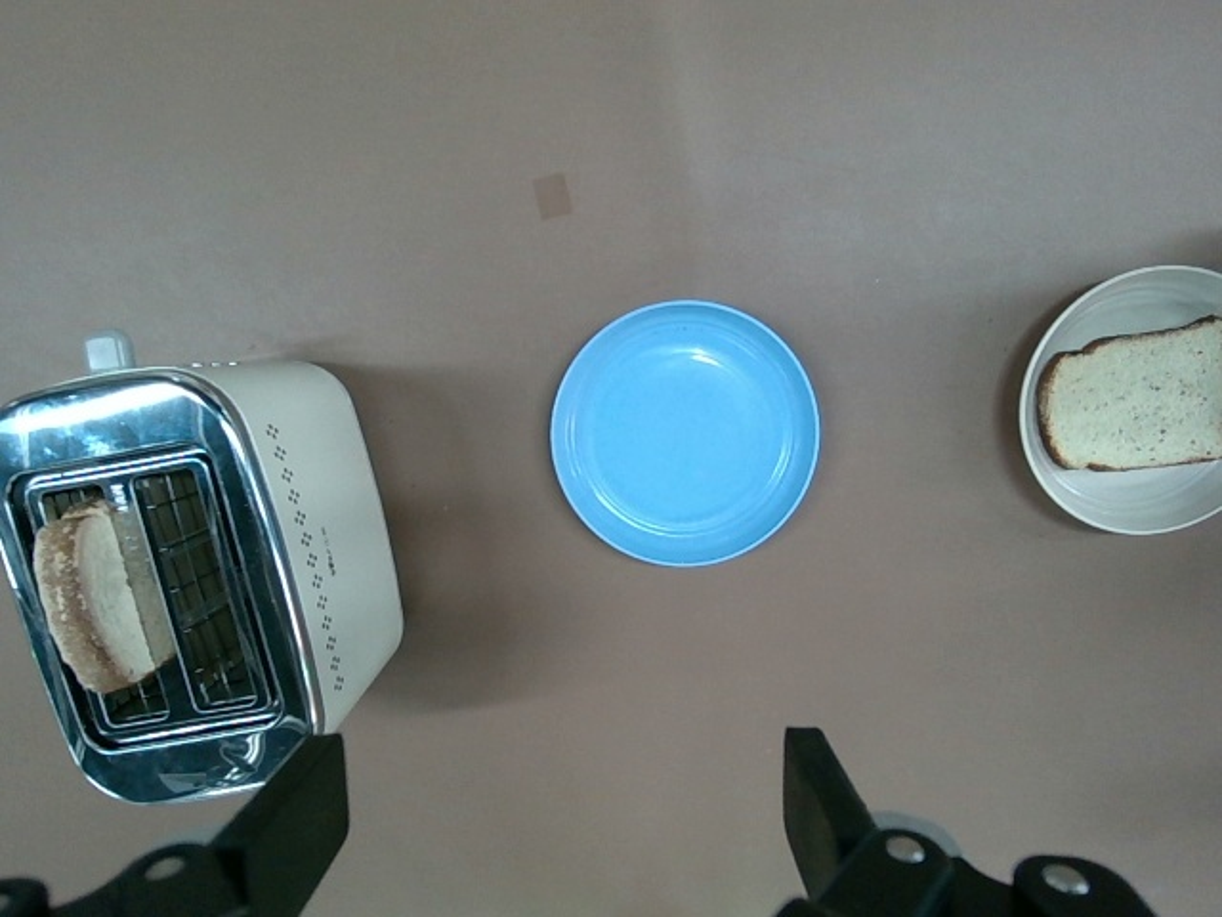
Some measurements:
Cutting the print down the middle and keeping only the right piece, would you still have most of the toaster?
no
After mirroring the image top-to-bottom, is the toaster on the left or right side?
left
